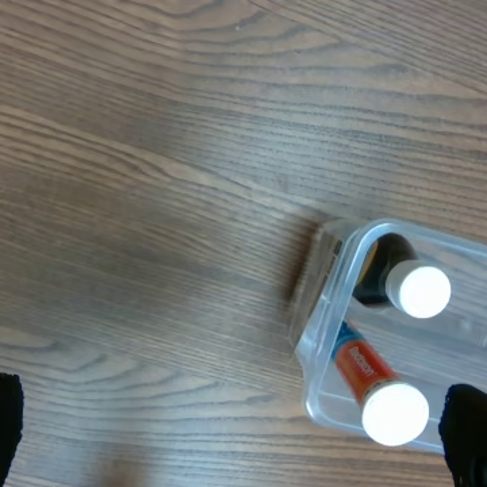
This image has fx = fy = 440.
the bottle near <401, 282> distance from lens: 24.2cm
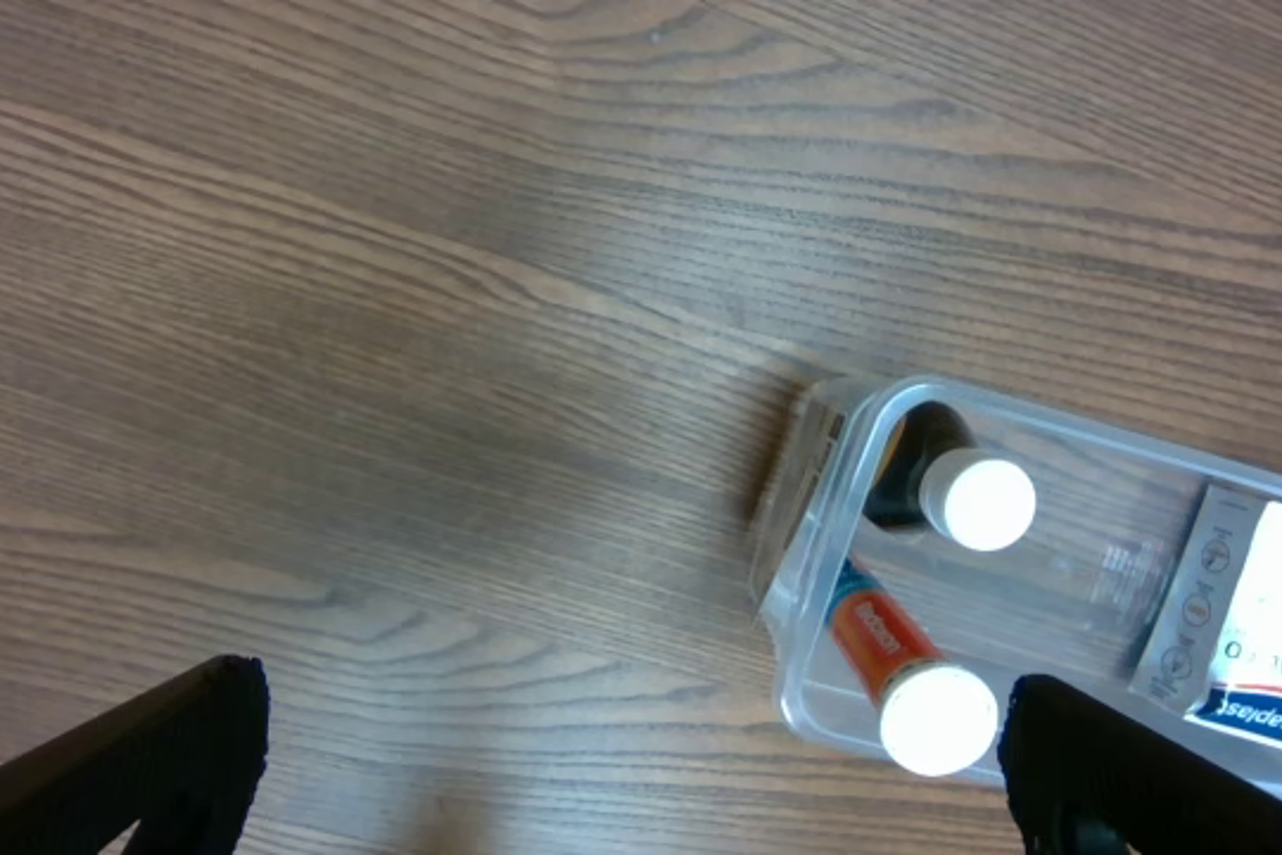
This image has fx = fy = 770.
the white cap near <974, 488> distance from lens: 23.8cm
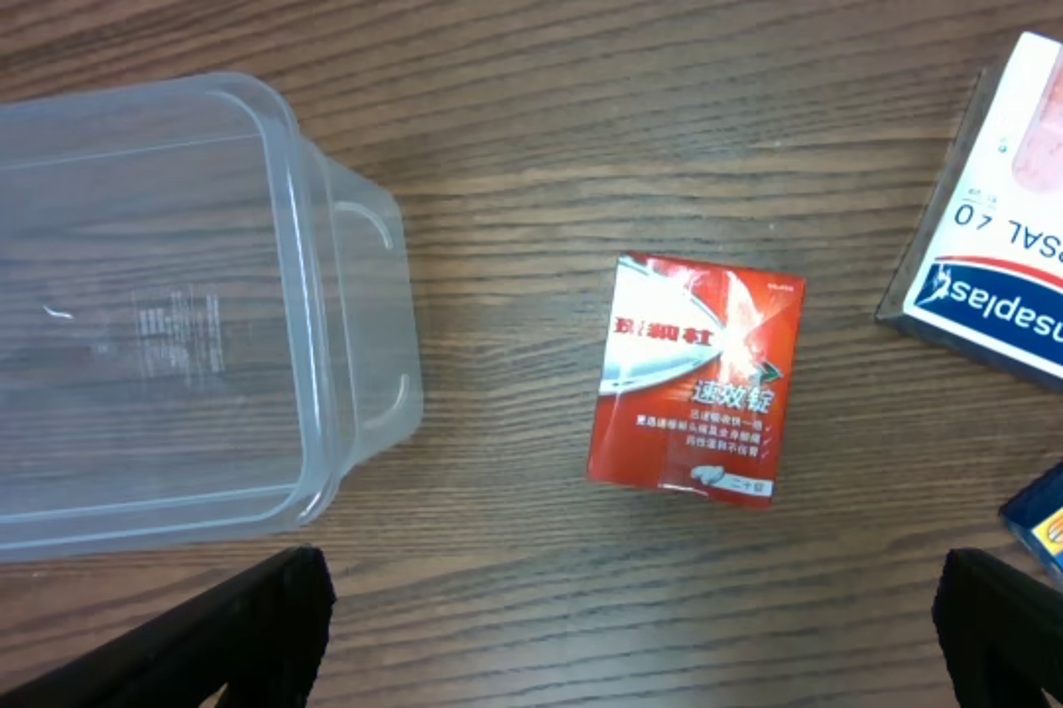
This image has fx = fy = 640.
the container near <211, 354> distance from lens: 28.9cm
